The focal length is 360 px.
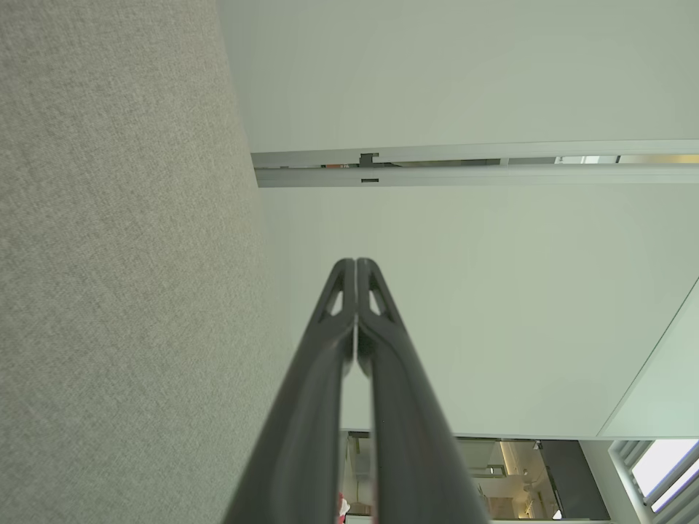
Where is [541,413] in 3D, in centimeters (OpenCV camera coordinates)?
(56.3, 44.5, 104.5)

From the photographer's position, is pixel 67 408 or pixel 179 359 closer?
pixel 67 408

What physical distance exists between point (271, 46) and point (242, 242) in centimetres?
42.3

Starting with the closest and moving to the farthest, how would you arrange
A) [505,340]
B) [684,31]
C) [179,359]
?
[179,359] → [684,31] → [505,340]

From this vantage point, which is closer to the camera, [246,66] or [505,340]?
[246,66]

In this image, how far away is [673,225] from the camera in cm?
69.1

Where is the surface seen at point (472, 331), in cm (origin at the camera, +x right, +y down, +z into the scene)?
(30.4, 17.0, 88.0)

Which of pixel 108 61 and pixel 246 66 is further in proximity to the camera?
pixel 246 66

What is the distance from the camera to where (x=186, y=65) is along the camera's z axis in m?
0.236

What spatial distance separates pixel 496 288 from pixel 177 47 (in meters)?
0.759

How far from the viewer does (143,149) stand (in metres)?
0.195

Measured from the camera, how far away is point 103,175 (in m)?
0.168

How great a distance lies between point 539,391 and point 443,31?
927 millimetres

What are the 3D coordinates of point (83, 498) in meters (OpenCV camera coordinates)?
(-0.123, 0.110, 0.159)

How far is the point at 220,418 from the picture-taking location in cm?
28.3

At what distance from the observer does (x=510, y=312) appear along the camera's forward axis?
839 millimetres

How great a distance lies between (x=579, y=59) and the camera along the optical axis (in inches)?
21.45

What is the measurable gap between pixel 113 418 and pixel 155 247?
0.093m

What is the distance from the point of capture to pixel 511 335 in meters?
0.877

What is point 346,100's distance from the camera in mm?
613

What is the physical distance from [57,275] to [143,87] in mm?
116

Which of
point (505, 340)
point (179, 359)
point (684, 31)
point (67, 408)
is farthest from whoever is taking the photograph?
point (505, 340)

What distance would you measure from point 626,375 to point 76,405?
3.892 ft
